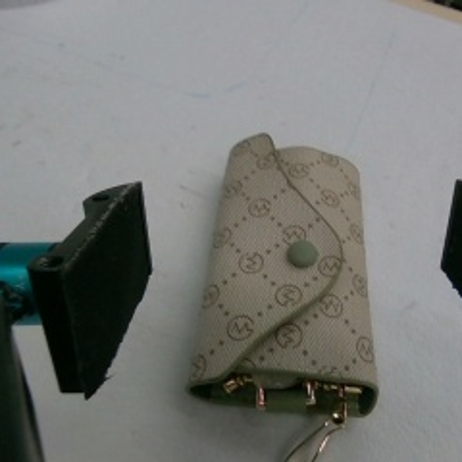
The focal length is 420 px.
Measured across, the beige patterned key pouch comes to 5.6cm.
